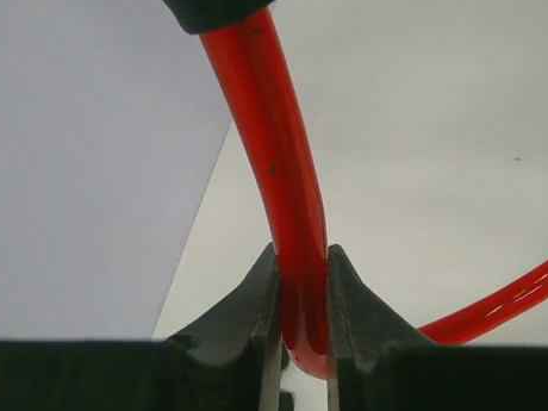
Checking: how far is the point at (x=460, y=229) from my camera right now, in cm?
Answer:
Roughly 33.6 cm.
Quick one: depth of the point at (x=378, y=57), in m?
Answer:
Roughly 0.456 m.
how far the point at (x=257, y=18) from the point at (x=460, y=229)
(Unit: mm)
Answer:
Roughly 297 mm.
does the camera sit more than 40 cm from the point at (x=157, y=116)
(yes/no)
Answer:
Yes.
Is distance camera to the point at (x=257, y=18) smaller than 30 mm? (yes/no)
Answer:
No.
